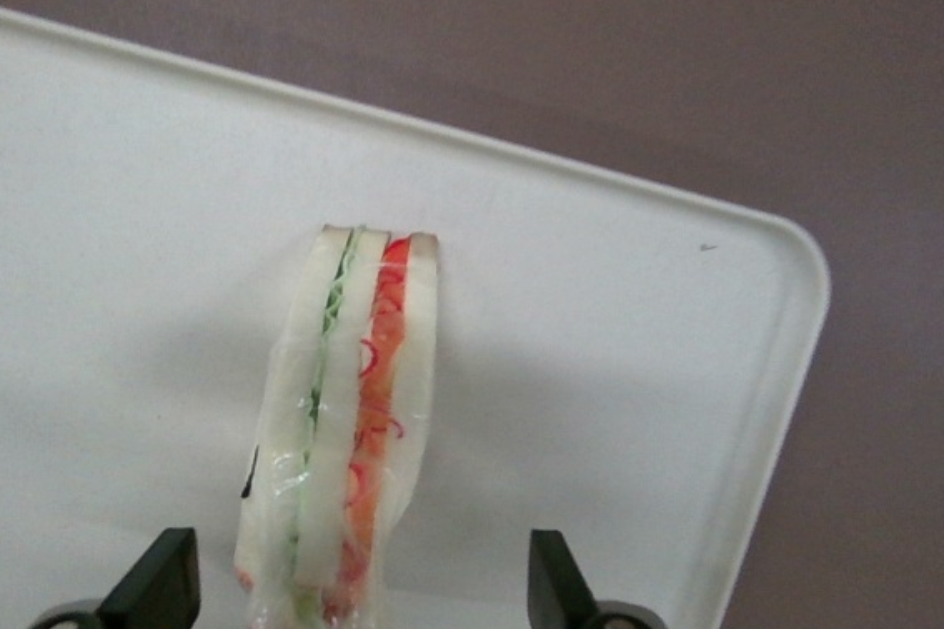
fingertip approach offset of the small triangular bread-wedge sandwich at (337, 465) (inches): 1.1
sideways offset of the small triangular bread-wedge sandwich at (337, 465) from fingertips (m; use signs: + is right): -0.011
